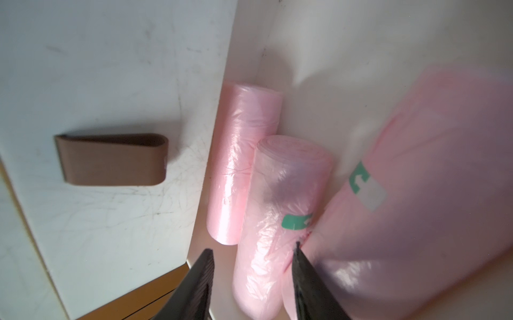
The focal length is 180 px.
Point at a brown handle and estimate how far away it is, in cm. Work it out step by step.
Pixel: (114, 159)
Endpoints: (111, 134), (111, 186)
Size in the image = 186 − 134 = 52 px
Real size ≈ 2.1 cm
Depth = focal length × real size / size in the image = 180 × 2.1 / 52 = 7.3 cm
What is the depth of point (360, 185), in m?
0.08
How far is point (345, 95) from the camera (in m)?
0.11
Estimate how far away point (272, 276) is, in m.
0.12
